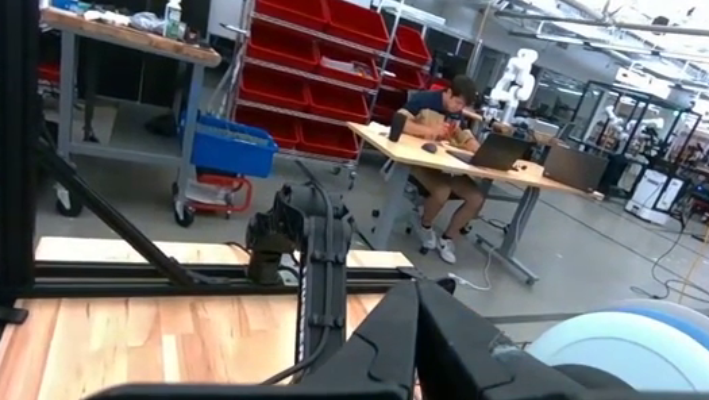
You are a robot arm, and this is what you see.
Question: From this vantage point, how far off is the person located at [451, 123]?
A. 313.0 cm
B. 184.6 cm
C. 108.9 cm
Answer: A.

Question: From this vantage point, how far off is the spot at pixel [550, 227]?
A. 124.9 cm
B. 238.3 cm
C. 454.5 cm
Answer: C.

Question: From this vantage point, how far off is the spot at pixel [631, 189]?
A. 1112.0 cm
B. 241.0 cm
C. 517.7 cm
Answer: C.

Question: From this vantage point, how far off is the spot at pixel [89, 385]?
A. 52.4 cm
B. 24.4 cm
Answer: A.

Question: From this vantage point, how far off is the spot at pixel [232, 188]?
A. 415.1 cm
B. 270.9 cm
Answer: B.

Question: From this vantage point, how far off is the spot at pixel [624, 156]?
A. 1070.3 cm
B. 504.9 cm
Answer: B.

